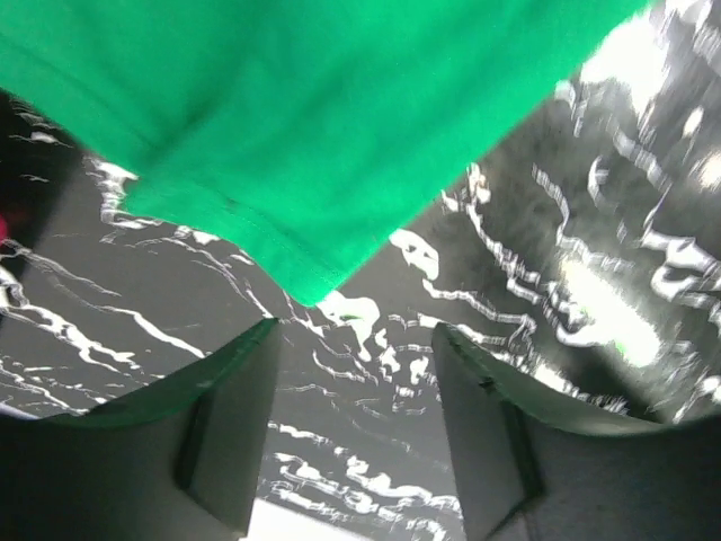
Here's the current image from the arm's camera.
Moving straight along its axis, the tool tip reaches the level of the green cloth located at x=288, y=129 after 74 millimetres.
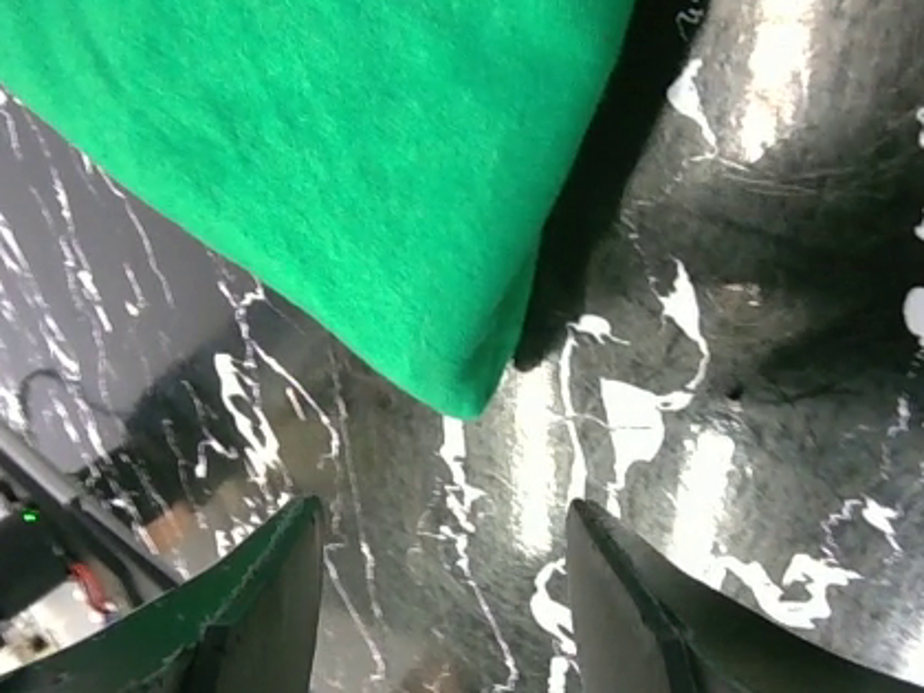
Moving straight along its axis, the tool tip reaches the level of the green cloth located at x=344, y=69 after 53 millimetres.
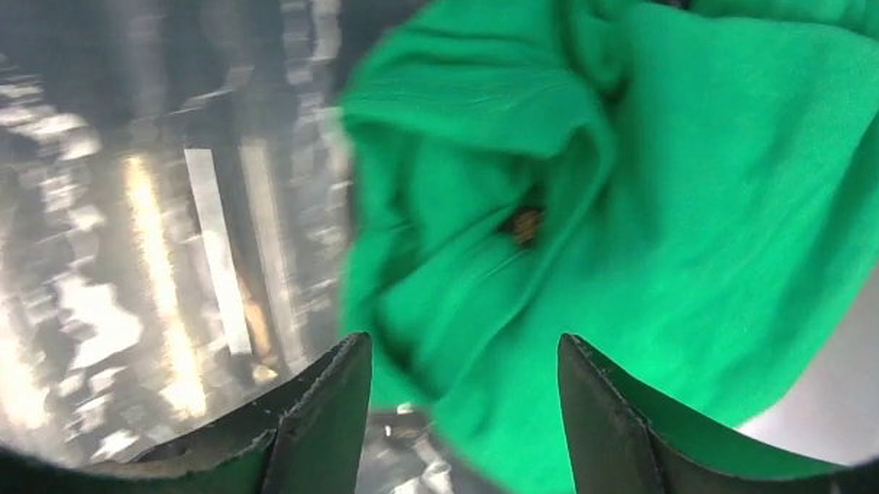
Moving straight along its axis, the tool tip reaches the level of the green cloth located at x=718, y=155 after 47 millimetres.
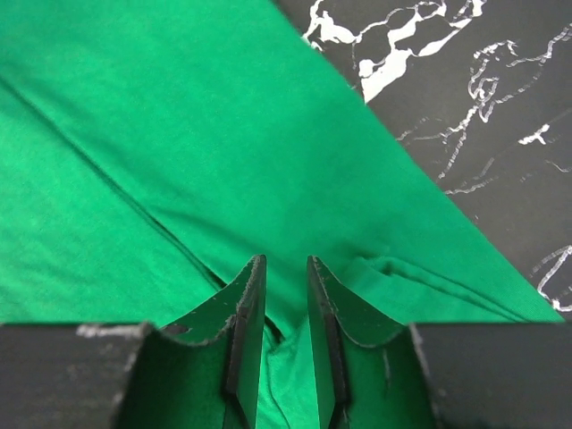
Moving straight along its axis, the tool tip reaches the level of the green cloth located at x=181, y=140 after 66 millimetres.
